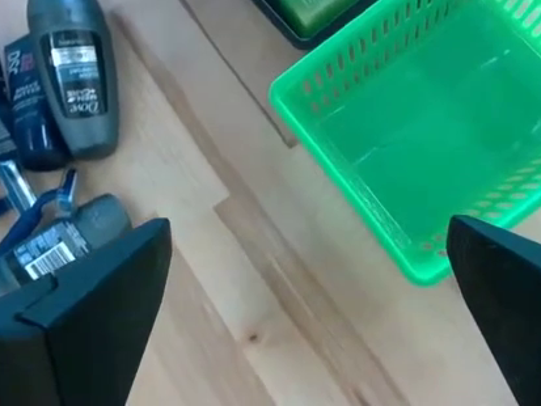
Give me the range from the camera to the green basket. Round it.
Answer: 9 inches
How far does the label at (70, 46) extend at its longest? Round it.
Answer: 2 inches
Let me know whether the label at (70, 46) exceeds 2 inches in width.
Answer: No
